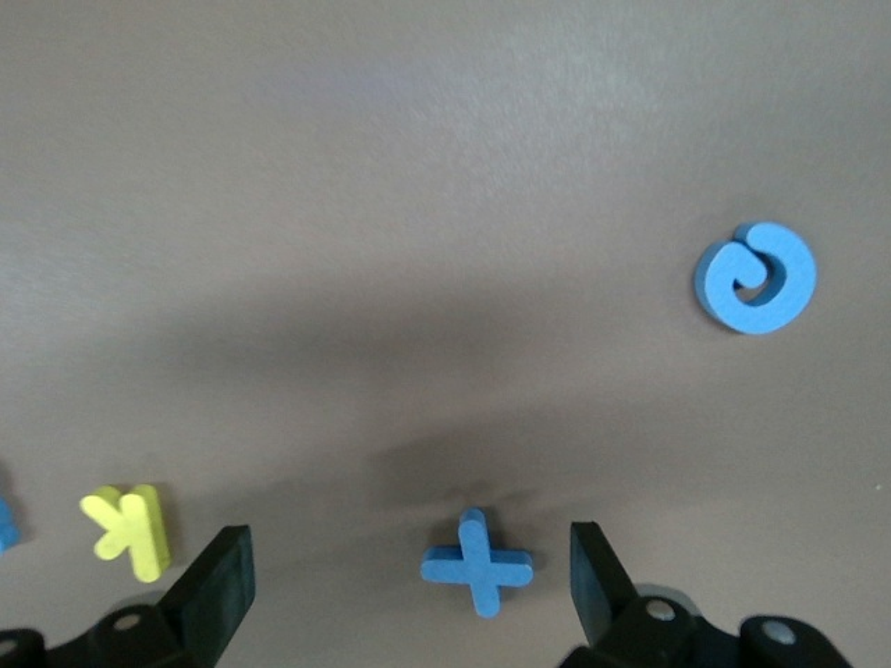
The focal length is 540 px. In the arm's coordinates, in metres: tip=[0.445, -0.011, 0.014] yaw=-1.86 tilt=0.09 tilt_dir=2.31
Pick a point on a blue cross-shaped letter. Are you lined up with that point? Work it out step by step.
Blue cross-shaped letter: pixel (471, 564)
Spot straight below the gripper: (419, 500)
Gap right in the picture ≈ 0.017 m
Gap up in the picture ≈ -0.020 m
Picture right, in the arm's axes = (cos(yaw), sin(yaw)) = (cos(-1.86), sin(-1.86)) = (-0.285, -0.958)
Picture up, in the arm's axes = (-sin(yaw), cos(yaw)) = (0.958, -0.285)
Move = gap right × picture right + gap up × picture up = 0.017 × (-0.285, -0.958) + (-0.020) × (0.958, -0.285) = (-0.024, -0.011) m
Target = tip + move = (0.445, -0.011) + (-0.024, -0.011) = (0.421, -0.022) m
Distance to move = √((-0.024)² + (-0.011)²) = 0.026 m
Lined up (within 0.02 m)? 0.026 ≥ 0.02, so no
